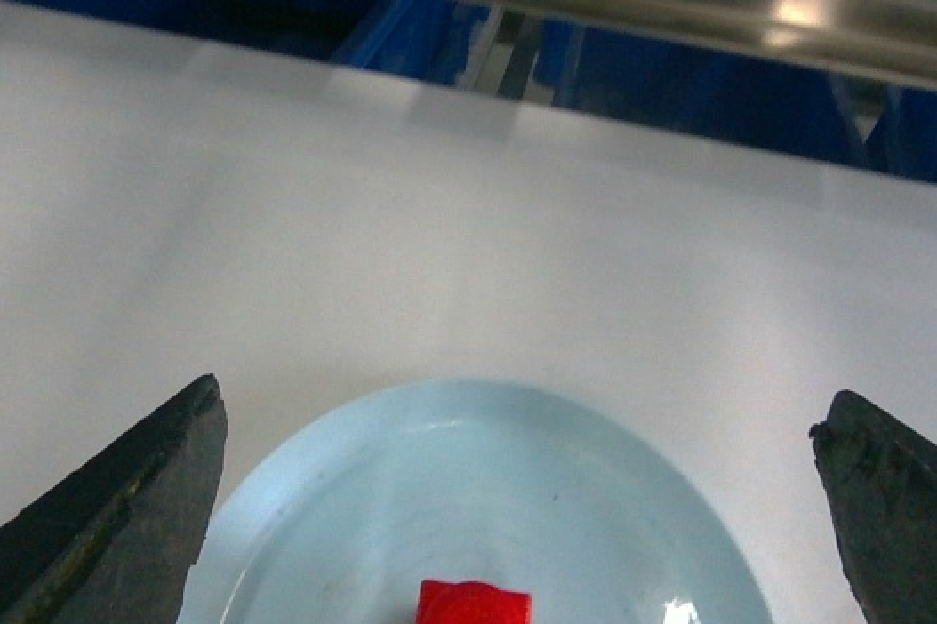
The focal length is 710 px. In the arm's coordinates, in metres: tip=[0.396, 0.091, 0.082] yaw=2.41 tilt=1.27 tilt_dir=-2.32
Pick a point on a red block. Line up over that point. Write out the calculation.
Red block: pixel (472, 617)
Going straight down, the gripper lands at: (476, 607)
Offset right in the image: about -0.001 m
Offset up in the image: about -0.001 m
Image right, in the arm's axes = (cos(yaw), sin(yaw)) = (cos(2.41), sin(2.41)) = (-0.744, 0.668)
Image up, in the arm's axes = (-sin(yaw), cos(yaw)) = (-0.668, -0.744)
Move = offset right * image right + offset up * image up = -0.001 * (-0.744, 0.668) + (-0.001) * (-0.668, -0.744) = (0.001, 0.000) m
Target = tip + move = (0.396, 0.091) + (0.001, 0.000) = (0.397, 0.091) m
Distance to move = sqrt(0.001^2 + 0.000^2) = 0.001 m
Already lined up (within 0.02 m)? 0.001 < 0.02, so yes
